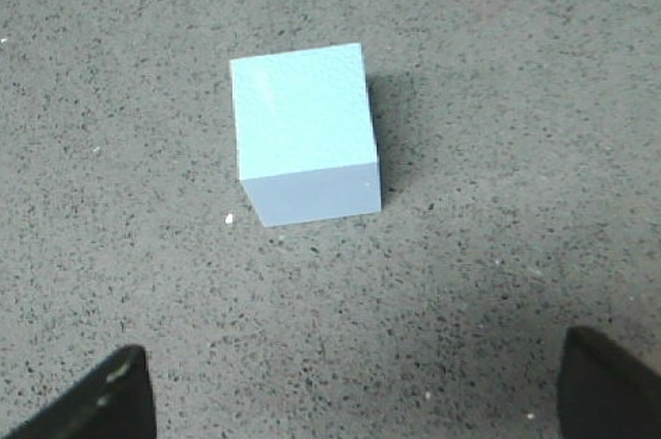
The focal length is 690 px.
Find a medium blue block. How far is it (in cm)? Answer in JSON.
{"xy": [305, 143], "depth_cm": 29.5}
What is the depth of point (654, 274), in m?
0.324
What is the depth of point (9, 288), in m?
0.344
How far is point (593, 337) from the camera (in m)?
0.111
